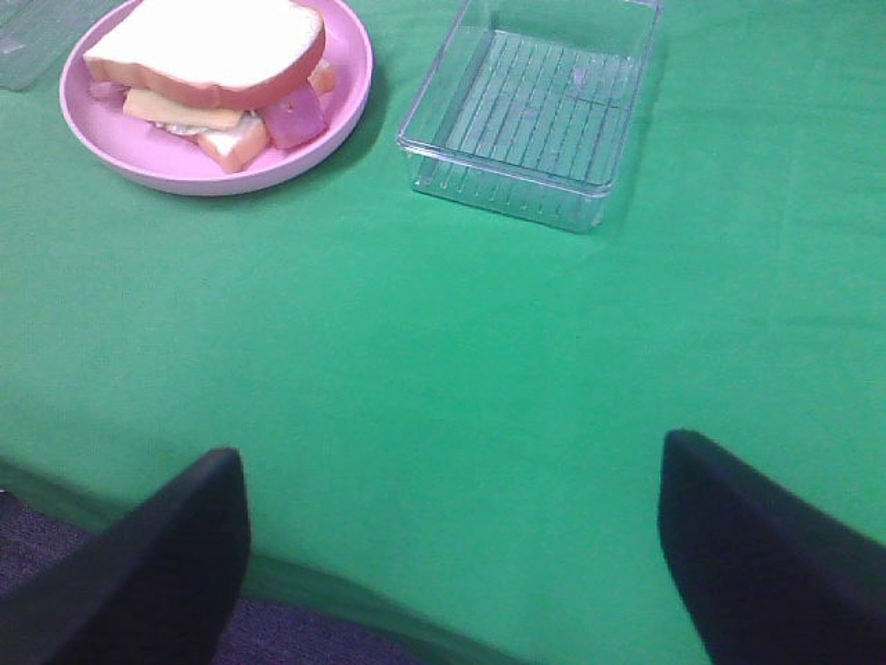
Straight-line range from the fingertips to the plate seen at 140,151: 41.3 centimetres.
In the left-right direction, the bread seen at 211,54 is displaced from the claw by 13.8 centimetres left.
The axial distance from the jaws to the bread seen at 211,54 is 37.0 centimetres.
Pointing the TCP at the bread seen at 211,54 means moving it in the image up.
